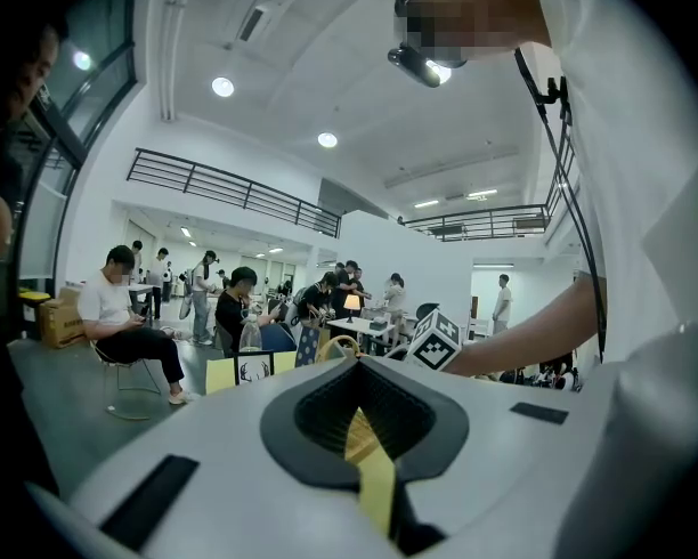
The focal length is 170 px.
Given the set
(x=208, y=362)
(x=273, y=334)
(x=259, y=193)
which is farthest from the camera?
(x=259, y=193)

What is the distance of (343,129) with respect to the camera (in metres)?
3.80

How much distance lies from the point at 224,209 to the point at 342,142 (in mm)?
3706

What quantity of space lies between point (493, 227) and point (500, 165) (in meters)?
2.32

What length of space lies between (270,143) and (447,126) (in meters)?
4.72

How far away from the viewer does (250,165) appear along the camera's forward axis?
11.753 feet

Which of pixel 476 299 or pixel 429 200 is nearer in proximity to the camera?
pixel 476 299

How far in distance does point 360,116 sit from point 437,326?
17.070ft

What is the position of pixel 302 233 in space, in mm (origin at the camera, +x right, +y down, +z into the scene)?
(-1265, -1263, 4570)

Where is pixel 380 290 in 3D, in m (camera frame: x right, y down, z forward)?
(0.714, 0.248, 3.893)

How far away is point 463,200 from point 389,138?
4163 millimetres

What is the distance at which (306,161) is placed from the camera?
4531mm

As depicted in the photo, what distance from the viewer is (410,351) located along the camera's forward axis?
0.893ft

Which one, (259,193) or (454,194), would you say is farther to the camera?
(454,194)

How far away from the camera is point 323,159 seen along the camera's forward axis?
4.75 meters

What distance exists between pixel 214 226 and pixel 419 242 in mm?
4667

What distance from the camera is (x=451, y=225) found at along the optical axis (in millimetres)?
4537

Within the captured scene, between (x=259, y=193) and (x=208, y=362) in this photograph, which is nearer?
(x=208, y=362)

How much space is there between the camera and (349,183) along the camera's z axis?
18.221ft

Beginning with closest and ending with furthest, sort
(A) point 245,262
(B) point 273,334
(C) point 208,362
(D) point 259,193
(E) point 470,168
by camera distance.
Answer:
1. (C) point 208,362
2. (B) point 273,334
3. (D) point 259,193
4. (E) point 470,168
5. (A) point 245,262

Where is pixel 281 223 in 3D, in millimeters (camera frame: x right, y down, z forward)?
(-1733, -1437, 4146)

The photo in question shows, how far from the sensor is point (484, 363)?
0.25 meters

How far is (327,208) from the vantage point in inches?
229.07
